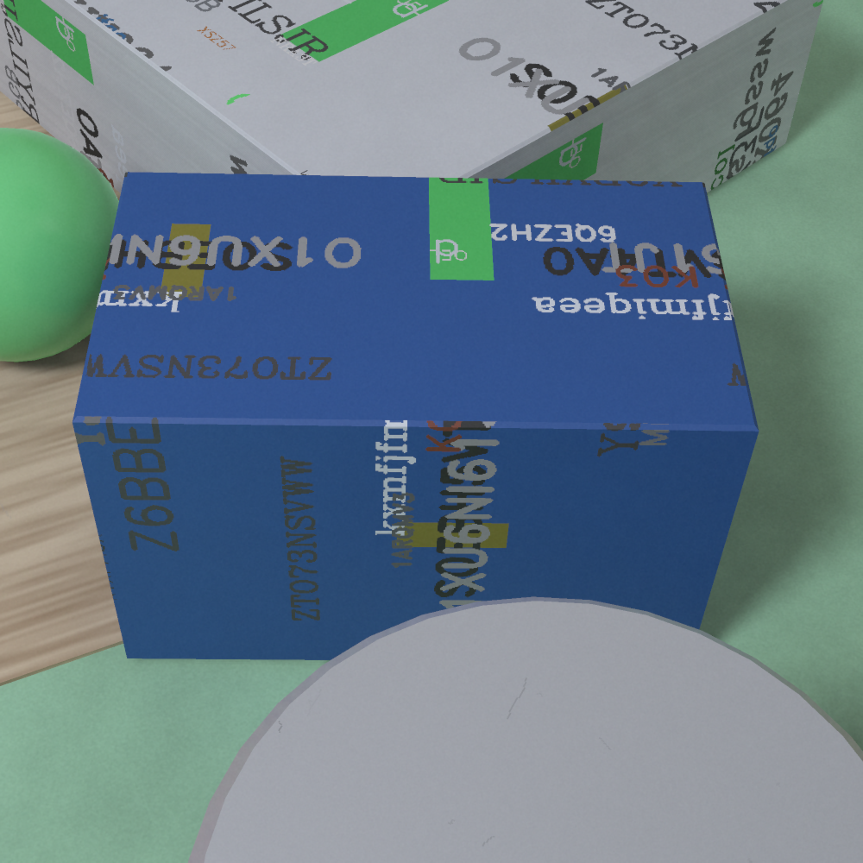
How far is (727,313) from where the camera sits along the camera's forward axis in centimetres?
27.2

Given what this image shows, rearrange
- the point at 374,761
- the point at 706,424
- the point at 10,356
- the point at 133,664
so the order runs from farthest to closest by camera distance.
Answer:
the point at 10,356, the point at 133,664, the point at 706,424, the point at 374,761

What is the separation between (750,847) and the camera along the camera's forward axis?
152mm

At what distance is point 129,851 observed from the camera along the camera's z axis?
0.915ft

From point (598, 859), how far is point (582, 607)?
32 mm

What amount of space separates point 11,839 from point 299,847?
15.1 centimetres

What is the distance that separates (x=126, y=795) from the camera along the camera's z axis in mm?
287

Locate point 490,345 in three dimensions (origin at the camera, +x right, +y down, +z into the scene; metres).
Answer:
(0.011, -0.016, 0.265)

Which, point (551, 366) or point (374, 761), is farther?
point (551, 366)

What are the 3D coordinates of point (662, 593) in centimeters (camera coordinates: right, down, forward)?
(4.7, 3.3, 29.0)

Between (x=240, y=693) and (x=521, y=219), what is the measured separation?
11.5 cm

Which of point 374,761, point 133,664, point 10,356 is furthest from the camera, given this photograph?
point 10,356

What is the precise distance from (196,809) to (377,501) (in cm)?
7.4

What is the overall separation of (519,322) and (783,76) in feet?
0.59

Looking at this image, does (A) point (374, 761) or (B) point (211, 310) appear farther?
(B) point (211, 310)

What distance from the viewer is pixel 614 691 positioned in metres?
0.16

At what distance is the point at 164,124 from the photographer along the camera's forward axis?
36.6 cm

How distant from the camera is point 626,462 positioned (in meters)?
0.26

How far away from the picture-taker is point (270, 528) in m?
0.27

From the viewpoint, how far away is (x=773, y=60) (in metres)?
0.40

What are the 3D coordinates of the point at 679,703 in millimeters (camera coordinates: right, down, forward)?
(28, 31, 163)

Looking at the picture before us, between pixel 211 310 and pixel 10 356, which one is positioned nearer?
pixel 211 310

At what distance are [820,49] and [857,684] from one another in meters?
0.25
